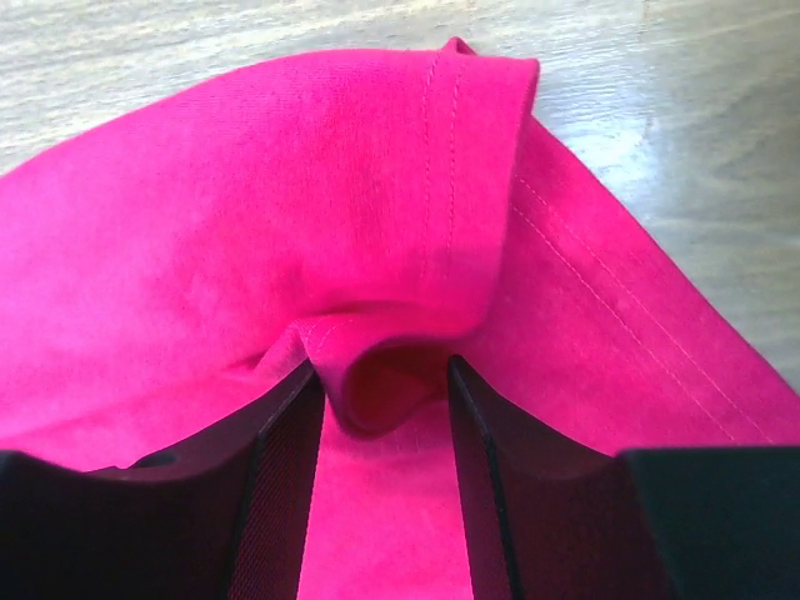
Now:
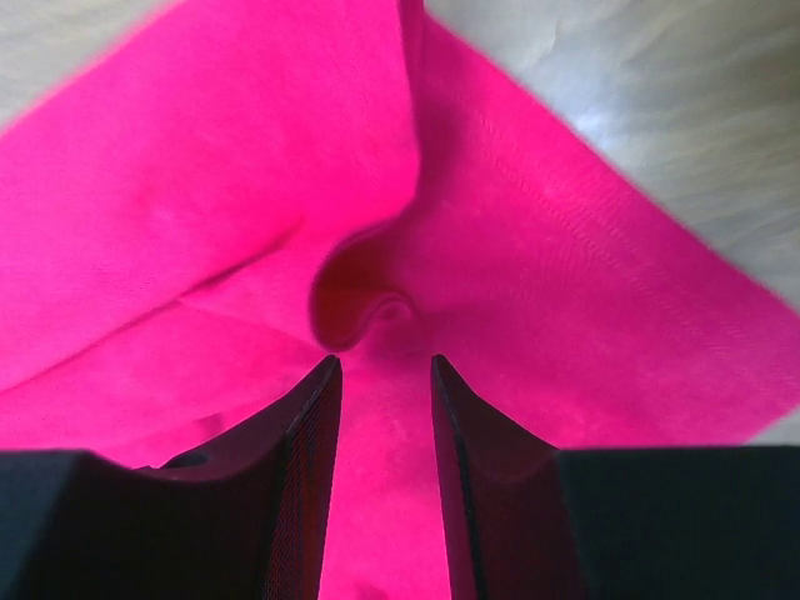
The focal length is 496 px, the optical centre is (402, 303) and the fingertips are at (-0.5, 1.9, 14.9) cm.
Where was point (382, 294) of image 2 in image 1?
[433, 387]
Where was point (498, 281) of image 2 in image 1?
[557, 388]
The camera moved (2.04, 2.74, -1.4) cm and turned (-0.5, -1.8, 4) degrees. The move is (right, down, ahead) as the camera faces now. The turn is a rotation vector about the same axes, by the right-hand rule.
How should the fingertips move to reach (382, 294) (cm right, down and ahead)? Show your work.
Same point in image 1: (433, 387)
Lens distortion: small
Without the rotation = (433, 387) rotated by (0.5, 1.8, -4) degrees = (454, 380)
Parallax in y = 380 − 294 = 86 px
Pixels from centre = 380 − 303 = 77 px
Depth = (focal length × move down − pixels from centre × move ahead) ÷ parallax = (496 × 2.74 − 77 × (-1.4)) ÷ 86 = (1359.04 − (-107.8)) ÷ 86 = 1466.84 ÷ 86 = 17.1 cm
Right of the camera = (x − centre x) × depth ÷ focal length = (382 − 402) × 17.1 ÷ 496 = -0.7 cm
Down from the camera = (y − centre y) × depth ÷ focal length = (294 − 303) × 17.1 ÷ 496 = -0.3 cm
From the fingertips = (right, down, depth) − fingertips = (-0.7, -0.3, 17.1) − (-0.5, 1.9, 14.9) = (-0.2, -2.2, 2.2) cm
Between the fingers? no
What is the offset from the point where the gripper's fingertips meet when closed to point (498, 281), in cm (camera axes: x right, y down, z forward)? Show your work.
Same point in image 1: (557, 388)
Lens distortion: small
Without the rotation = (557, 388) rotated by (0.5, 1.8, -4) degrees = (580, 373)
Parallax in y = 373 − 281 = 92 px
Pixels from centre = 373 − 303 = 70 px
Depth = (focal length × move down − pixels from centre × move ahead) ÷ parallax = (496 × 2.74 − 70 × (-1.4)) ÷ 92 = (1359.04 − (-98)) ÷ 92 = 1457.04 ÷ 92 = 15.8 cm
Right of the camera = (x − centre x) × depth ÷ focal length = (498 − 402) × 15.8 ÷ 496 = 3.1 cm
Down from the camera = (y − centre y) × depth ÷ focal length = (281 − 303) × 15.8 ÷ 496 = -0.7 cm
From the fingertips = (right, down, depth) − fingertips = (3.1, -0.7, 15.8) − (-0.5, 1.9, 14.9) = (3.6, -2.6, 0.9) cm
Between the fingers? no
